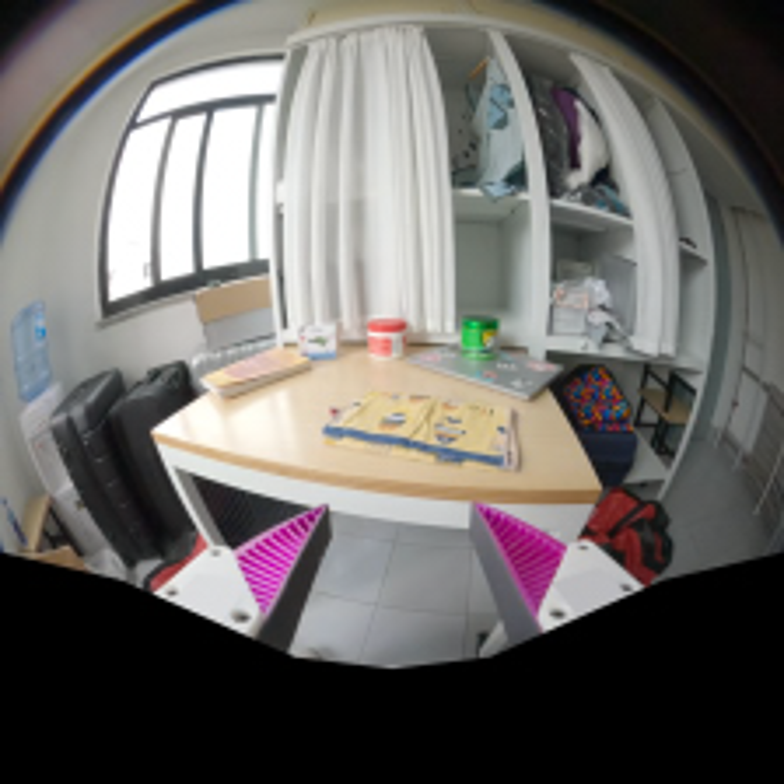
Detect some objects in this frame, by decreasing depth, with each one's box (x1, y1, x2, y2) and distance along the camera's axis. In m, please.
1. black suitcase: [192, 476, 308, 550], 1.000 m
2. cardboard box: [192, 276, 273, 326], 0.976 m
3. black suitcase: [553, 364, 637, 486], 0.814 m
4. black suitcase: [108, 360, 196, 560], 0.796 m
5. white curtain: [284, 28, 455, 332], 0.765 m
6. red and white jar: [368, 318, 406, 360], 0.726 m
7. green container: [462, 315, 497, 357], 0.659 m
8. gray laptop: [406, 346, 564, 399], 0.578 m
9. yellow folded cloth: [326, 392, 518, 469], 0.432 m

